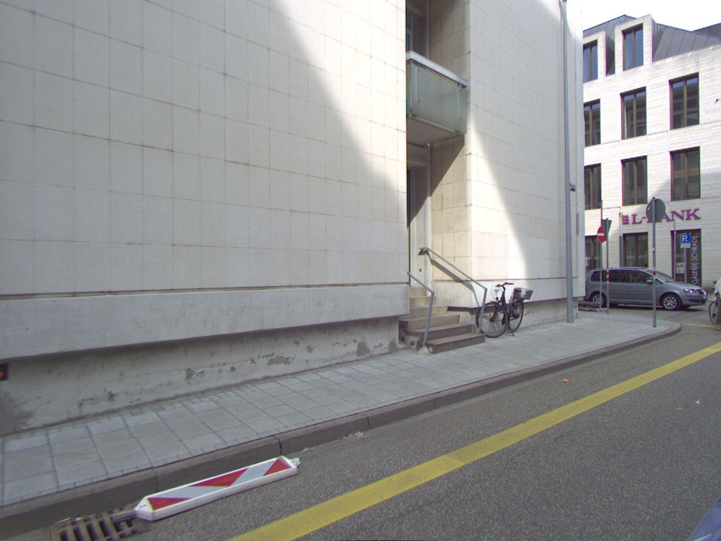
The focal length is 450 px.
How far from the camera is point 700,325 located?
1155 centimetres

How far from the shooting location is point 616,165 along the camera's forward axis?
24731 millimetres

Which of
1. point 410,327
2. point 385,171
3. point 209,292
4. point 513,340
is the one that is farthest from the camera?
point 513,340

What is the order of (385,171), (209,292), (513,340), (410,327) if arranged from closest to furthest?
1. (209,292)
2. (385,171)
3. (410,327)
4. (513,340)

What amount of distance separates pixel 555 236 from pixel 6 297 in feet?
36.7

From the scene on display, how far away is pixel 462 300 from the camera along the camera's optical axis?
9182mm

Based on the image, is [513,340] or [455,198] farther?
[455,198]

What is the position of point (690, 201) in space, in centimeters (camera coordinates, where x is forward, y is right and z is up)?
(2212, 1698, 339)

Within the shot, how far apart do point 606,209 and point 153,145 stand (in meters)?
26.2

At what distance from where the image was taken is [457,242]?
30.4 feet

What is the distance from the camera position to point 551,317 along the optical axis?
11.6m

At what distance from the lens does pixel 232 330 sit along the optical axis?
18.0 feet

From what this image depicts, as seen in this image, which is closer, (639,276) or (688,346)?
(688,346)

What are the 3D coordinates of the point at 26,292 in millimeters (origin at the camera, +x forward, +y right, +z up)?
(4226, -3025, -194)

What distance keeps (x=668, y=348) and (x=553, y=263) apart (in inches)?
141

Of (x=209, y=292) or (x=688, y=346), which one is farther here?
(x=688, y=346)

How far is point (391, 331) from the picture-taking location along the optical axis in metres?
7.59

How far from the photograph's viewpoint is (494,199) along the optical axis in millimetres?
9494

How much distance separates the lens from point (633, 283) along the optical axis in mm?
17227

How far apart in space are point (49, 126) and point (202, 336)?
2.54 metres

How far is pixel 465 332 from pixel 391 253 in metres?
2.32

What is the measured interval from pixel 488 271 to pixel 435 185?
7.00 feet

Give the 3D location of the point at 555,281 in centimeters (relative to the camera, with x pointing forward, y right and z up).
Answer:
(1141, 510, -27)
